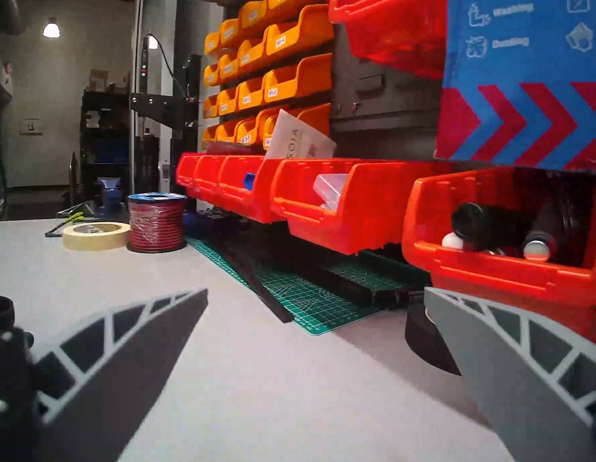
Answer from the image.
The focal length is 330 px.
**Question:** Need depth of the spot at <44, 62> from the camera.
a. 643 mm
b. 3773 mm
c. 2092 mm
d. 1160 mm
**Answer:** b

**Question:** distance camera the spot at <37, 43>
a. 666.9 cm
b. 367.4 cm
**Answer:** b

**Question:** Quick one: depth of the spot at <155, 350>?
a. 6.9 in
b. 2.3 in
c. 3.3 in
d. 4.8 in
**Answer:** c

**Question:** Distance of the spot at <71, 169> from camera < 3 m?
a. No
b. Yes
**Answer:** a

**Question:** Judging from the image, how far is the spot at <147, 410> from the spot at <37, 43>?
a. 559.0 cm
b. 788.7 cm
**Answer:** a

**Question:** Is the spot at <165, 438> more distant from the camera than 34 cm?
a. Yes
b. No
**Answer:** b

